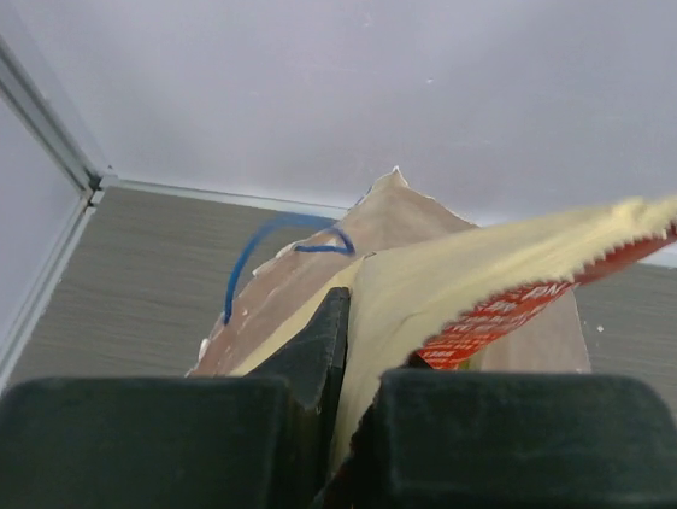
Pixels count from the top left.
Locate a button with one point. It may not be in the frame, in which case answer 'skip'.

skip

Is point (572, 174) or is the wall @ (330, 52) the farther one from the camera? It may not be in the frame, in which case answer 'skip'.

The farther one is point (572, 174).

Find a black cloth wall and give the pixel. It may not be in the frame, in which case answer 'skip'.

skip

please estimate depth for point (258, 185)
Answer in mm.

Somewhere near 676 mm.

